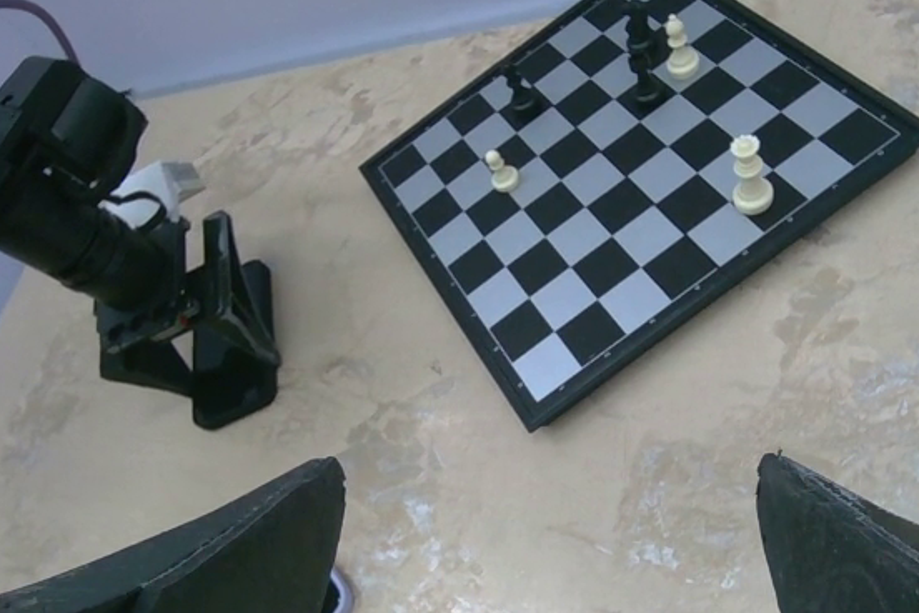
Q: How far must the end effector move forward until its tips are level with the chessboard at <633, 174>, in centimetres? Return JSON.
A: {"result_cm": 37.7}
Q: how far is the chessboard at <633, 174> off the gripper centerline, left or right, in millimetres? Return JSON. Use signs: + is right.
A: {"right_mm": 61}
